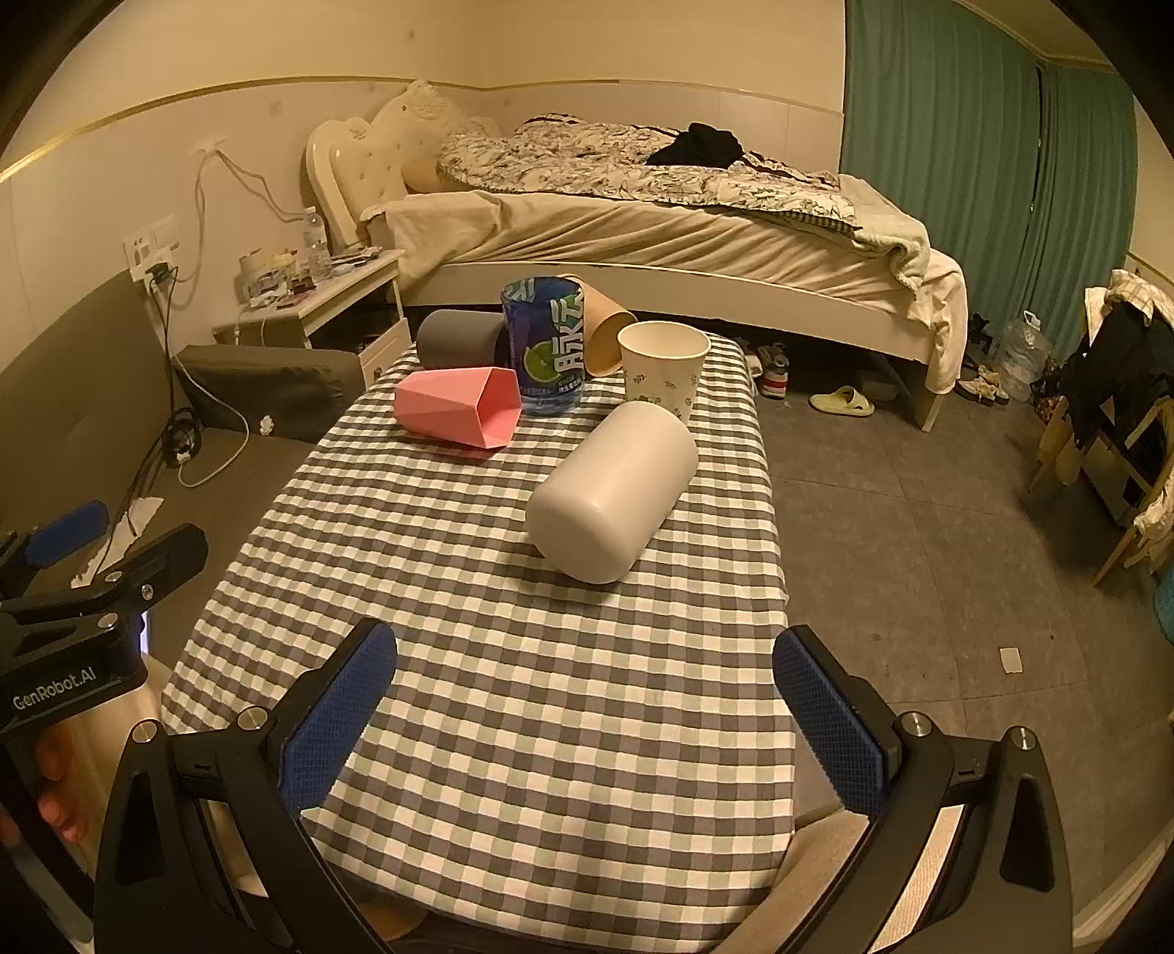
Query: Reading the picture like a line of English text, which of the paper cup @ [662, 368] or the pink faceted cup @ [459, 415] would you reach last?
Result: The paper cup.
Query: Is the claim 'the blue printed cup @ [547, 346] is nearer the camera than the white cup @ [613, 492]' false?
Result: Yes.
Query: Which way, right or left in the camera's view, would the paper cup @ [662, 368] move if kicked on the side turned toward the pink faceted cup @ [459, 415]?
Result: Right.
